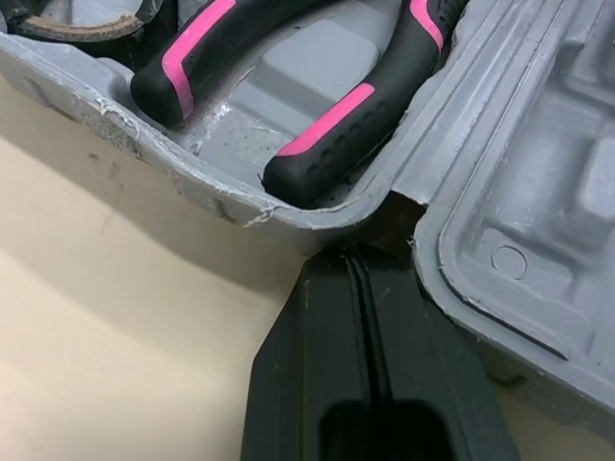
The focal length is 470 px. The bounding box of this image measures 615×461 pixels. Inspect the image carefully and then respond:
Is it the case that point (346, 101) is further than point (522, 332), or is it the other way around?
point (346, 101)

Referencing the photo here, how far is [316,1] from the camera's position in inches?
4.82

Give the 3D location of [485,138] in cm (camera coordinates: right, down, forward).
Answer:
(3.4, -1.8, 8.9)

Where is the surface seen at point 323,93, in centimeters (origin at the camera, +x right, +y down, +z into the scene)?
(0.4, -3.2, 11.1)

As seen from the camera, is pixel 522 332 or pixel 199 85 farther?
pixel 199 85

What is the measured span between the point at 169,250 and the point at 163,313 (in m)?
0.01

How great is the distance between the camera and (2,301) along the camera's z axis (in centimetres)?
9.4

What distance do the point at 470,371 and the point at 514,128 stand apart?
0.05 metres

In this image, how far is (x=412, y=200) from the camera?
0.08m

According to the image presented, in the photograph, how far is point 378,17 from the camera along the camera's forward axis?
0.415 feet

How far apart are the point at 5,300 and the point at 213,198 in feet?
0.16

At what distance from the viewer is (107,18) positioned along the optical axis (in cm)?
11.2

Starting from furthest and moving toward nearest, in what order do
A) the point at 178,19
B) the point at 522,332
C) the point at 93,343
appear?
the point at 178,19, the point at 93,343, the point at 522,332

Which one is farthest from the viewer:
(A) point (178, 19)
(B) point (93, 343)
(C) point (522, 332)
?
(A) point (178, 19)

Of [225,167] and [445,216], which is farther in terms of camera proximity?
[225,167]

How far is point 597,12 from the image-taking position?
0.393 ft

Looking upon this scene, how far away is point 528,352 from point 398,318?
0.02 meters

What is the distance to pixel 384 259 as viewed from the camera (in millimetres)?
81

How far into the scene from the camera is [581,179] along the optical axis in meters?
0.10

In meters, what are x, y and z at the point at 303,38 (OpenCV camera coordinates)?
(-0.001, -0.049, 0.118)

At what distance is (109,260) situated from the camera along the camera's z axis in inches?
3.94

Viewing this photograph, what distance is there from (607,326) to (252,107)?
8.9cm
